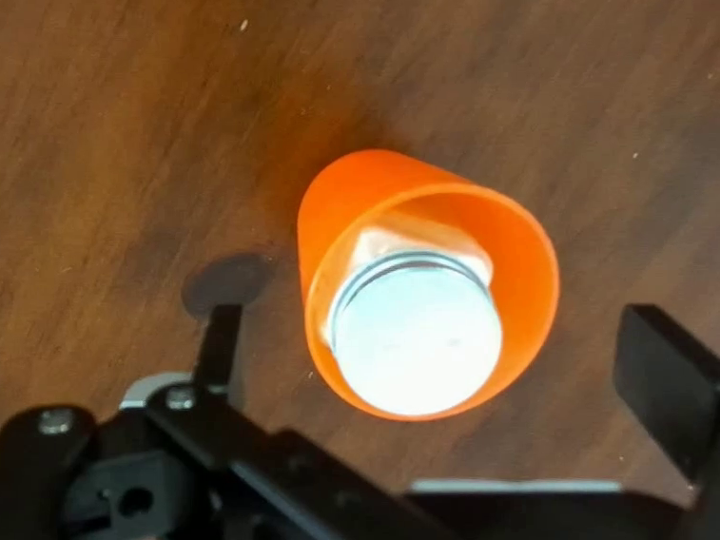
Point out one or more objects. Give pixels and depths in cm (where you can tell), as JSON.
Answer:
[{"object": "jar", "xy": [415, 324], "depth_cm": 18.0}, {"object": "cup", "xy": [340, 204]}]

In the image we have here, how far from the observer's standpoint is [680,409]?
0.461 ft

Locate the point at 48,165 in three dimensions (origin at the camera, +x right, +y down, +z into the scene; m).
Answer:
(-0.113, -0.038, 0.244)

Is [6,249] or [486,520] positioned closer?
[486,520]

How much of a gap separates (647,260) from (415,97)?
0.449 feet

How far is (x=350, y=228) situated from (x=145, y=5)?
0.114 meters

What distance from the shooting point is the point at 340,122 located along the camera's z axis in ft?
0.868

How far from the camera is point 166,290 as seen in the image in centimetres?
27.6

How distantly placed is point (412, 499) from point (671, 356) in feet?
0.235

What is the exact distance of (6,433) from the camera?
0.103m

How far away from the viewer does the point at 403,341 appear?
18.2cm

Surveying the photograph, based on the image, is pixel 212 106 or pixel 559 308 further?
pixel 559 308

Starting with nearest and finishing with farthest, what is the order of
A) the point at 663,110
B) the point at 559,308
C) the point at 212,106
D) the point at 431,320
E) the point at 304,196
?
the point at 431,320, the point at 212,106, the point at 304,196, the point at 663,110, the point at 559,308

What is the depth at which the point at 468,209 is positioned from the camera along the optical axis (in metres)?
0.202

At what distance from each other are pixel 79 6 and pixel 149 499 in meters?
0.179

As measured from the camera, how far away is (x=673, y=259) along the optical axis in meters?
0.329

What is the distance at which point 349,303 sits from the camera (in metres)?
0.178

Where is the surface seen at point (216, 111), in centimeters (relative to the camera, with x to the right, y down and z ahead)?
(-5.3, -5.8, 25.1)
